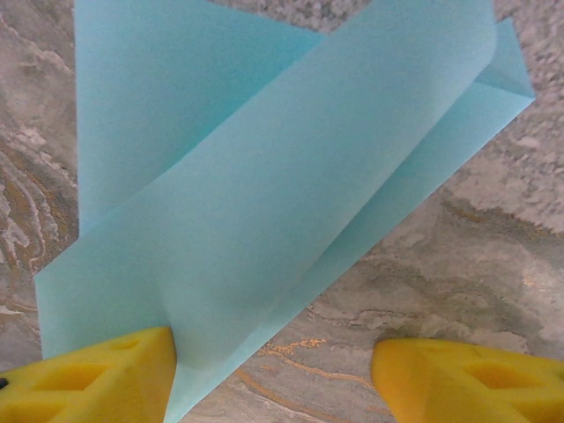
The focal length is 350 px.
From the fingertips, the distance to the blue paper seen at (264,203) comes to 4.1 cm.
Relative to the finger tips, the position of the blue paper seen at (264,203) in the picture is higher.
